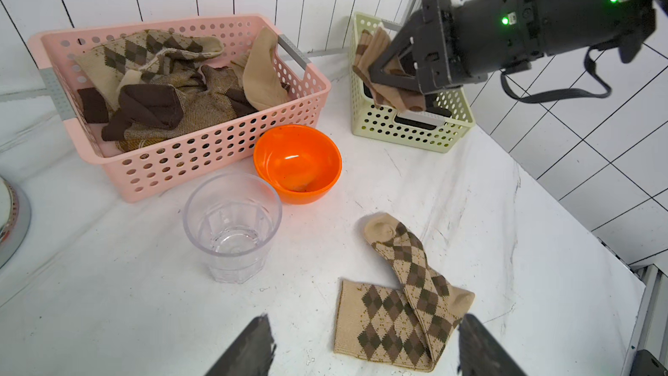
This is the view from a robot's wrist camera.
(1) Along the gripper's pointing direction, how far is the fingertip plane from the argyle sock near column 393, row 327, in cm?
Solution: 15.2 centimetres.
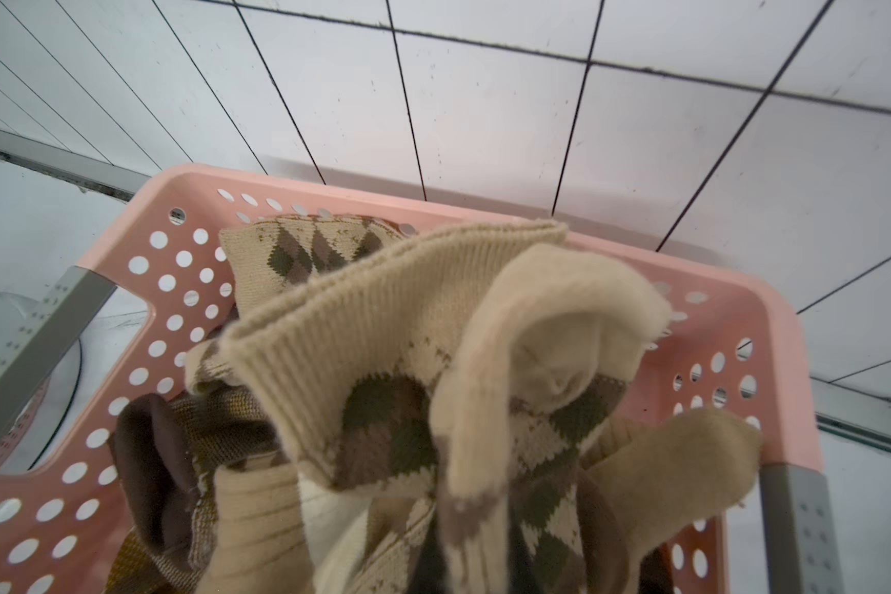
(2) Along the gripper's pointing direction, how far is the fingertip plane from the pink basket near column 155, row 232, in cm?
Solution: 11.5 centimetres.
